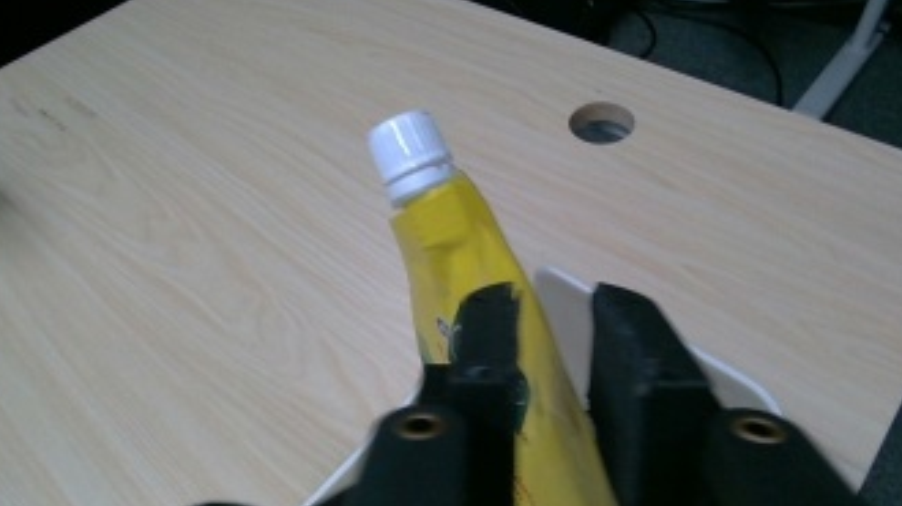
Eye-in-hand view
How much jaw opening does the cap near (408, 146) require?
About 1.9 cm, judging by the image.
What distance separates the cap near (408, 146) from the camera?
I'd estimate 15.2 cm.
